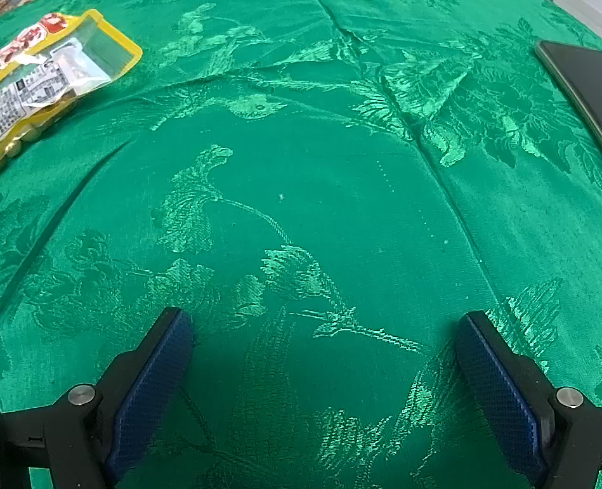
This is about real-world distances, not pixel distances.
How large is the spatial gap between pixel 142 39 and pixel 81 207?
0.162 m

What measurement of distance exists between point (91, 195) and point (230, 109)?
0.081m

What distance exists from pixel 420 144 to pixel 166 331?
13.5cm

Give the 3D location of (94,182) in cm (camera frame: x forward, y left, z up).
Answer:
(16.8, 9.8, 2.8)

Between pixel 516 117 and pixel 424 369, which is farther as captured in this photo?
pixel 516 117

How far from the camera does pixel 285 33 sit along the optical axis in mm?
238

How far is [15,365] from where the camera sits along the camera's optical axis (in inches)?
4.70

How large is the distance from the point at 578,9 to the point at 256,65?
7.280 feet

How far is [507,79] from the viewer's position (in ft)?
0.673

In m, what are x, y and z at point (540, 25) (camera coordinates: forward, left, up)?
(0.257, -0.206, 0.186)

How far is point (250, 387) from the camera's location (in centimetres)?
11.7

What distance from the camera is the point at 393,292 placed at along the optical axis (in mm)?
133

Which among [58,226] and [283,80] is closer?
[58,226]

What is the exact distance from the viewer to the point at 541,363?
11.4 centimetres

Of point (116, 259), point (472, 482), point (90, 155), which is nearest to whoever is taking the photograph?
point (472, 482)

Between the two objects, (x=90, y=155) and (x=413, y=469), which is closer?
(x=413, y=469)

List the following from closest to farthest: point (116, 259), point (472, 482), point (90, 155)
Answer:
point (472, 482) → point (116, 259) → point (90, 155)

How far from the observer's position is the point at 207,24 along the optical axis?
254 millimetres

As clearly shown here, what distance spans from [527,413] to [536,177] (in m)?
0.129

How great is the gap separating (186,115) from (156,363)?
140mm

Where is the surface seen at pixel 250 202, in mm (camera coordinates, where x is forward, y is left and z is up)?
(157, 20, 17)

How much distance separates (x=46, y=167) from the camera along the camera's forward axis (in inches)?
6.93

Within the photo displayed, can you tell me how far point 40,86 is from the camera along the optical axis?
0.184m
